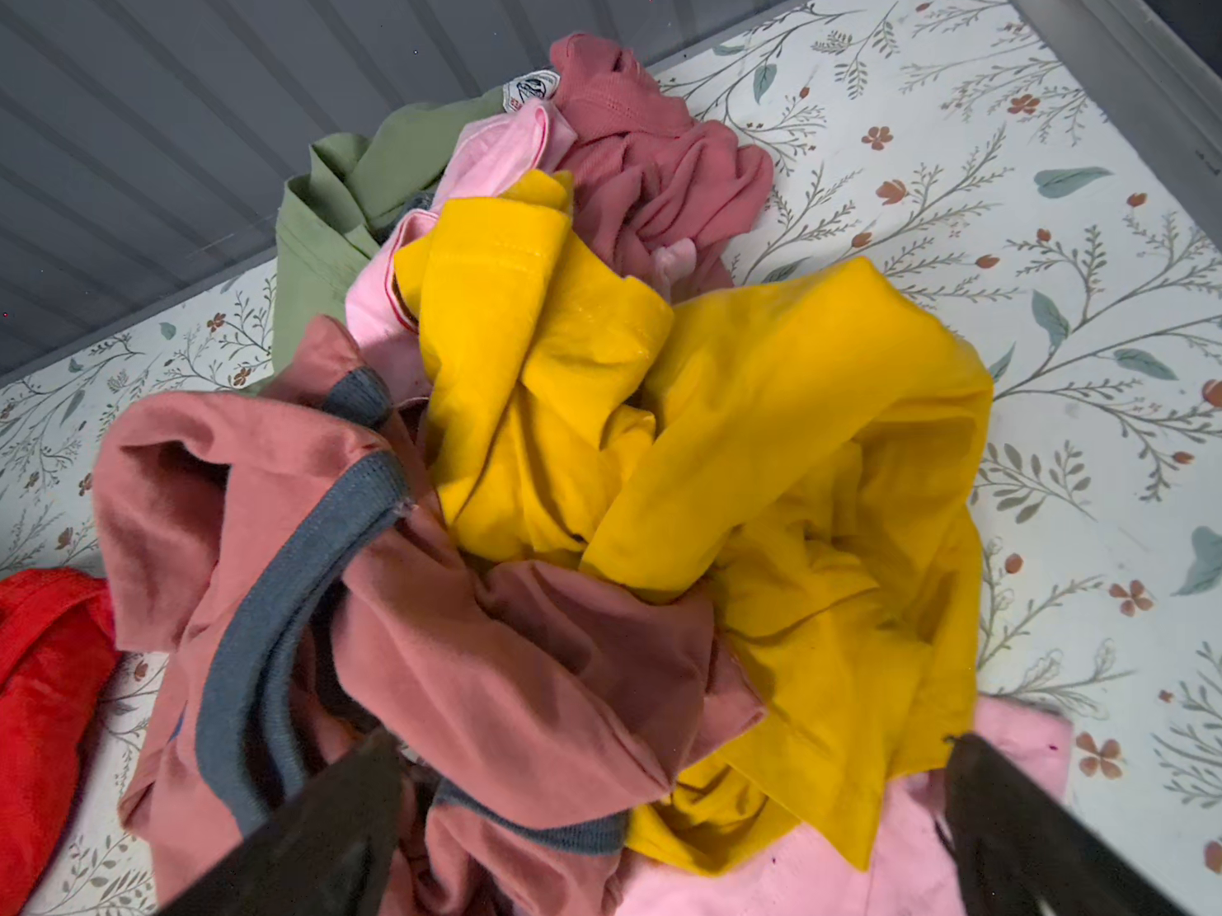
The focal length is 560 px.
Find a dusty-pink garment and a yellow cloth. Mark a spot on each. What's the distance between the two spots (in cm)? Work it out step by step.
Dusty-pink garment: at (793, 904), depth ≈ 19.2 cm
Yellow cloth: at (815, 399), depth ≈ 18.3 cm
Difference across the image ≈ 16.3 cm
Depth difference = 19.2 − 18.3 = 0.9 cm
Total distance = √(difference across the image² + depth difference²) = √(16.3² + 0.9²) = 16.3 cm
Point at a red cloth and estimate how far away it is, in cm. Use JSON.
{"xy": [666, 179], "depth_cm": 29.4}
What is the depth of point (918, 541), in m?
0.217
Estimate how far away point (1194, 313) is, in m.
0.235
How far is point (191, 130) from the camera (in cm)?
41.5
